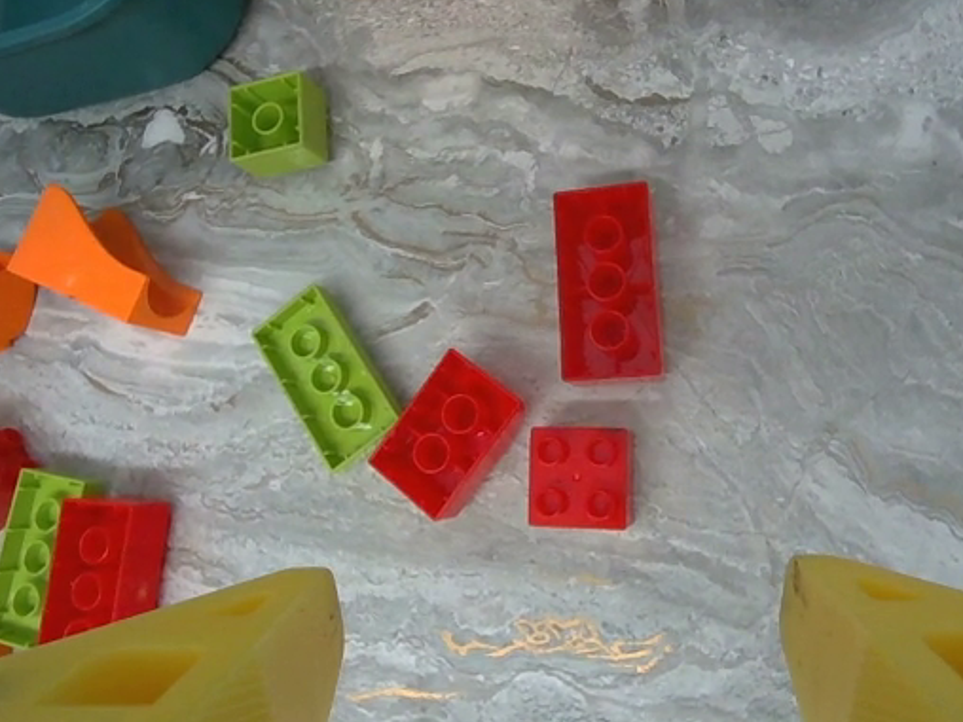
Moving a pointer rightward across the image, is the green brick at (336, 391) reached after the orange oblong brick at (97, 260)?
Yes.
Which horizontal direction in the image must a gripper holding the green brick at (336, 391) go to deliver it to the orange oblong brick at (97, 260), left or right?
Left.
